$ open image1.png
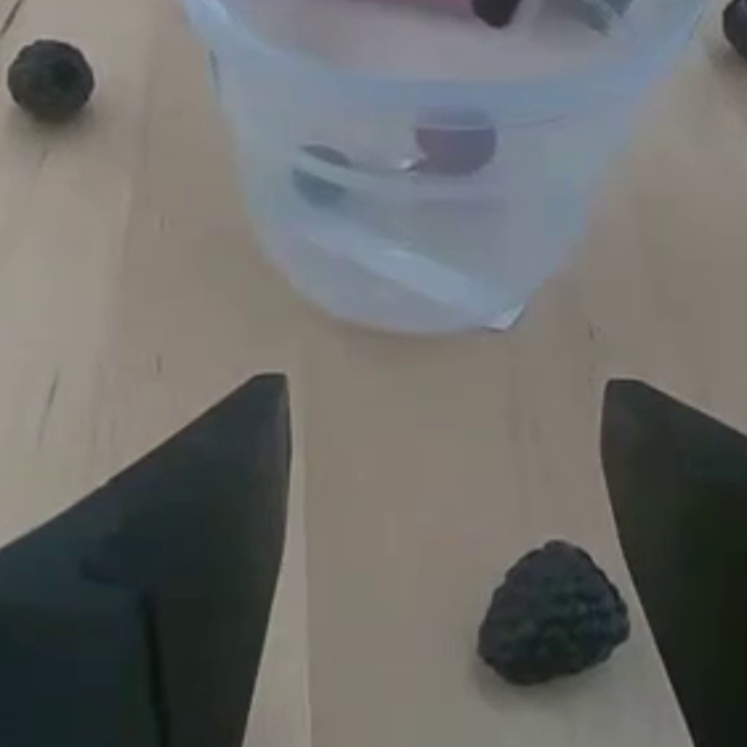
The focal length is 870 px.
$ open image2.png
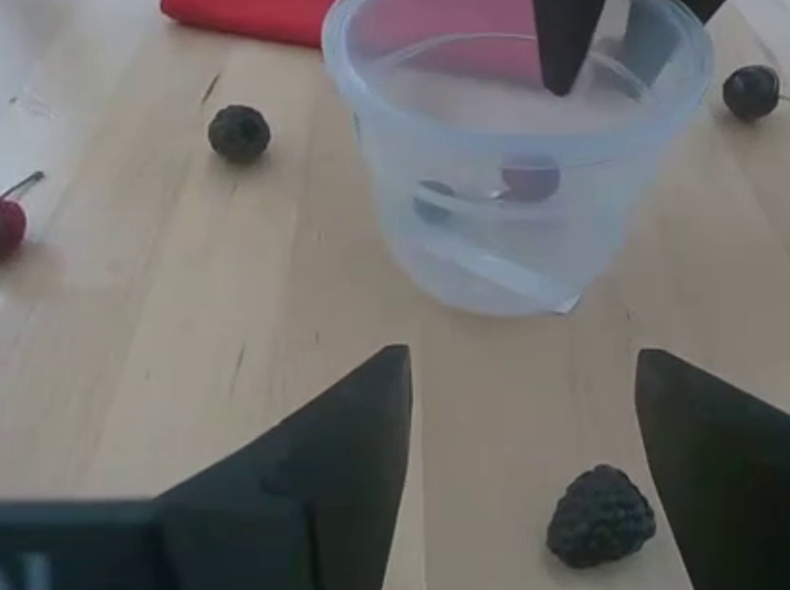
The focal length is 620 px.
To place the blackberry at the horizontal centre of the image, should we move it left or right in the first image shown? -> left
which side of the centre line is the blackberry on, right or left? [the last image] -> right
